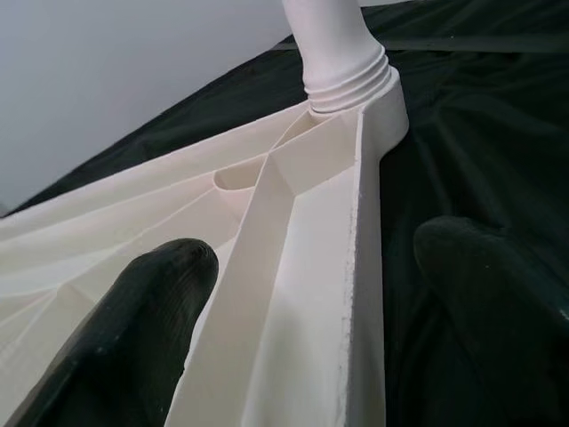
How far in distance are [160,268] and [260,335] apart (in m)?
0.086

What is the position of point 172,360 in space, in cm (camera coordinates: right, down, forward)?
(-2.3, 3.1, 7.5)

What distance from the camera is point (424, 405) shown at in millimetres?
110

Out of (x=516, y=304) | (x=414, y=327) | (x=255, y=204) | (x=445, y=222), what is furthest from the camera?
(x=255, y=204)

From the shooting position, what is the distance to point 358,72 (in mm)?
203

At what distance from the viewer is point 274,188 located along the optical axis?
0.692 ft

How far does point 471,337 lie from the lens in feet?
0.261

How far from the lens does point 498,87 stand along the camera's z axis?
0.806 feet

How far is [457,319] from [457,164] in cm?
13.2

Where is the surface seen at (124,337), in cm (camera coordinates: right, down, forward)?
(-2.7, 2.1, 6.0)

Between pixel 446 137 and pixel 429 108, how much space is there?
0.155ft

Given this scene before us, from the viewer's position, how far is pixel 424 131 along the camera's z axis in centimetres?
23.4

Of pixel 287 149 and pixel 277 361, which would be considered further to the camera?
pixel 287 149

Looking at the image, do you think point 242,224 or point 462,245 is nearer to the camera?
point 462,245

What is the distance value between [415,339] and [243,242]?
84mm

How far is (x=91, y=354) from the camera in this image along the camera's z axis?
56 millimetres

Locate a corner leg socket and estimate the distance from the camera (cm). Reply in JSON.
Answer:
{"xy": [388, 115], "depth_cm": 21.6}

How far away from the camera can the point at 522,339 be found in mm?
64
